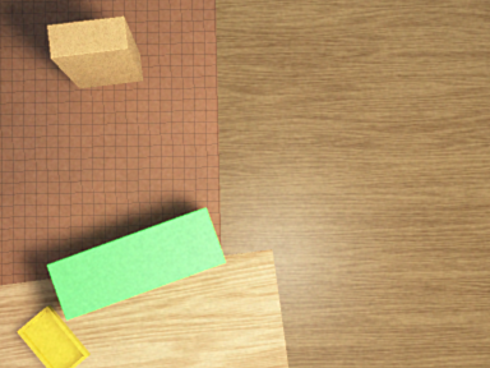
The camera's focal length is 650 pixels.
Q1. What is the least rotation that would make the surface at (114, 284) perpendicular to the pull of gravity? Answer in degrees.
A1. 0

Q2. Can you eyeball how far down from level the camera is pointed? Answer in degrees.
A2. 85

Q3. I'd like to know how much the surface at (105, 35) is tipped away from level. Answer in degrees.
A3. 0

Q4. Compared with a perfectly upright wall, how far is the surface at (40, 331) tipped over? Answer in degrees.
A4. 90

